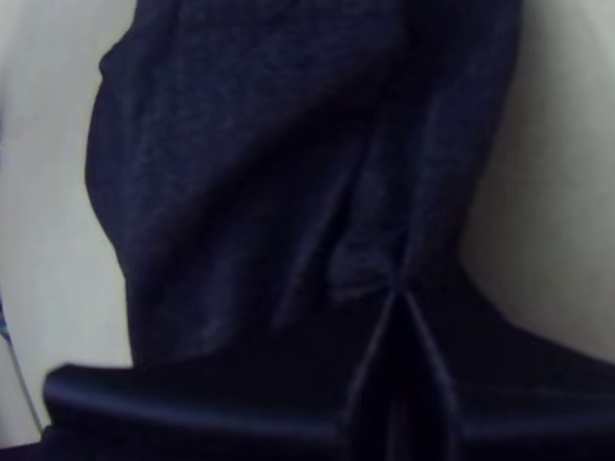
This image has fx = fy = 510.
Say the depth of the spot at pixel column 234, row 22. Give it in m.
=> 0.146 m
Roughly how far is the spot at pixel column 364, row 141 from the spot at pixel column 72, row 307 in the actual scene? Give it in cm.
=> 29.3 cm
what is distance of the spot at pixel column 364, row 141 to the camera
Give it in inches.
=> 5.7 in
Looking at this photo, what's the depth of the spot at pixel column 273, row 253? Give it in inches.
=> 5.9 in
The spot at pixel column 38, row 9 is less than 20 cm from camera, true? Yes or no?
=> No
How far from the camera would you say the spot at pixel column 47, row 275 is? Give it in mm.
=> 379 mm
